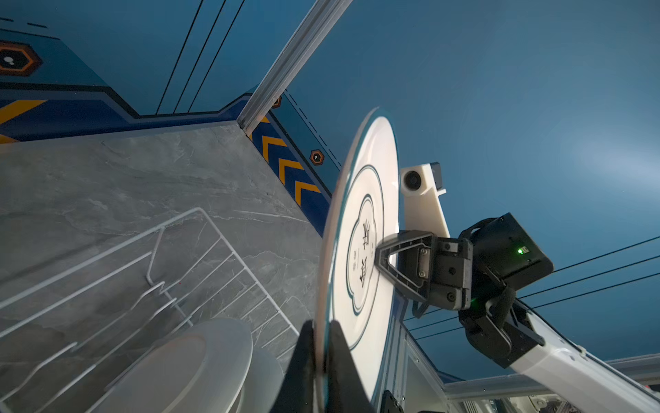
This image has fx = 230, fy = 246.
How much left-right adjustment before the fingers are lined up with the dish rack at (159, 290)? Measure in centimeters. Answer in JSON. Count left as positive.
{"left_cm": 23.3}
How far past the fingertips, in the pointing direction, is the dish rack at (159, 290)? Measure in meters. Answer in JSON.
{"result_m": 0.189}
